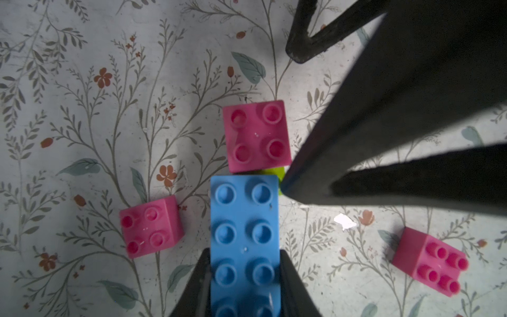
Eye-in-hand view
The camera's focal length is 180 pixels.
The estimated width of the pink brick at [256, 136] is 3.1 cm.
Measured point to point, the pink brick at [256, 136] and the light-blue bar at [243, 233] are 4.3 cm apart.
